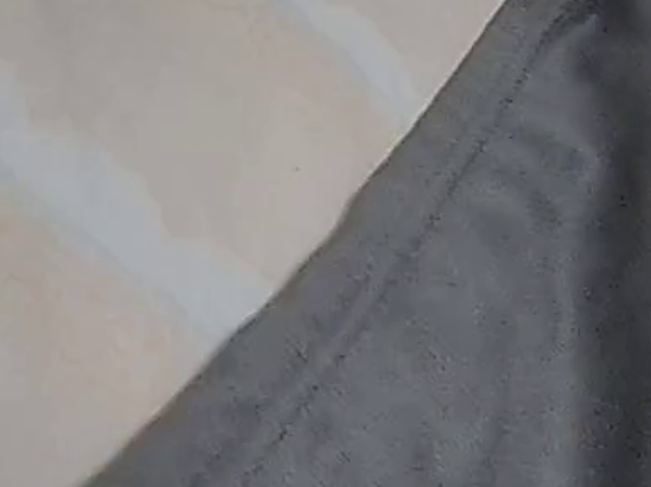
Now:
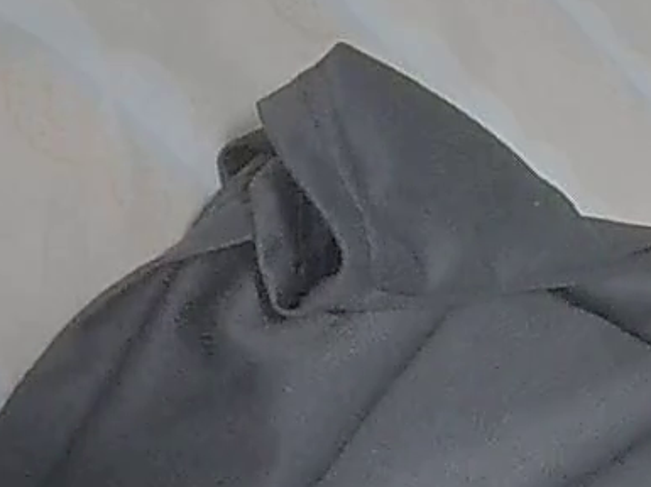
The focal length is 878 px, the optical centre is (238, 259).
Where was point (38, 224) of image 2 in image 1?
out of view
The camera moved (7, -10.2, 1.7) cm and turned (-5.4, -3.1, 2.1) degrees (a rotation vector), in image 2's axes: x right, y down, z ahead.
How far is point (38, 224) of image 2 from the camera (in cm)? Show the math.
Match in image 1: out of view, so can't triangulate
Depth by eye ≈ 17.8 cm
